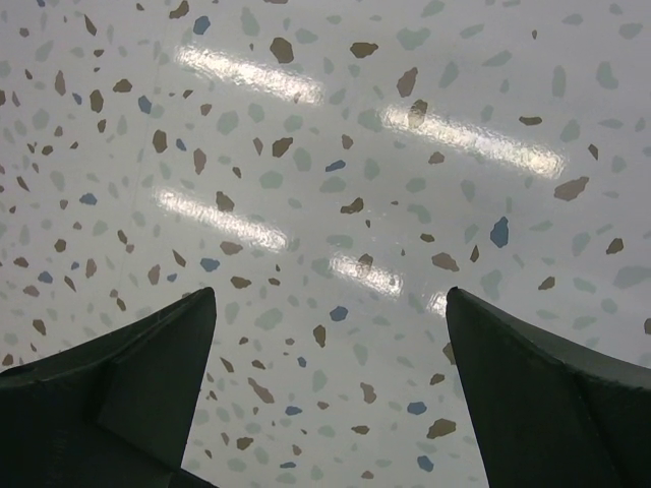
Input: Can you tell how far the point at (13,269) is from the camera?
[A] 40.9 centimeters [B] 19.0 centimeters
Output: [A] 40.9 centimeters
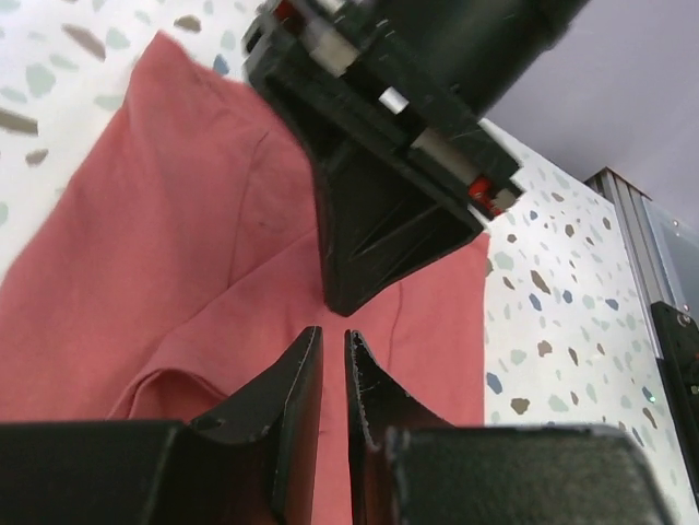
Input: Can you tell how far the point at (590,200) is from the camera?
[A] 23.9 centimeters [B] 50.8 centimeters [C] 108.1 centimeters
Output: [B] 50.8 centimeters
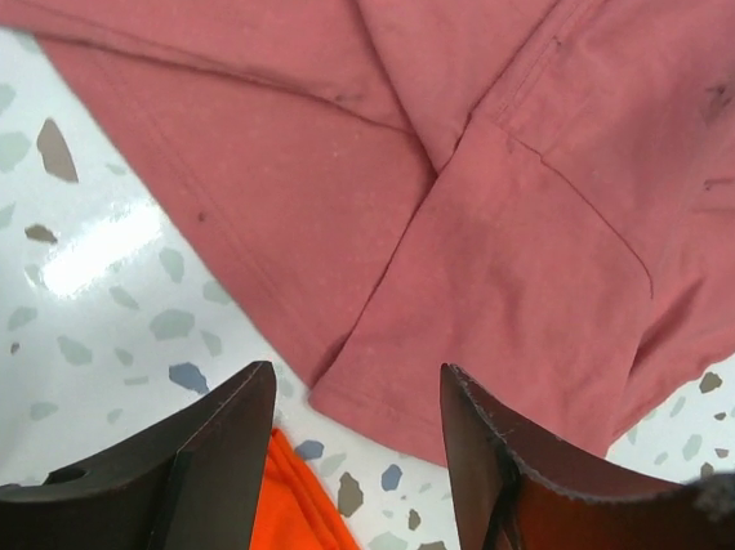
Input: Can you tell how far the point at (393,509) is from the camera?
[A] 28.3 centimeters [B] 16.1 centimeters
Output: [A] 28.3 centimeters
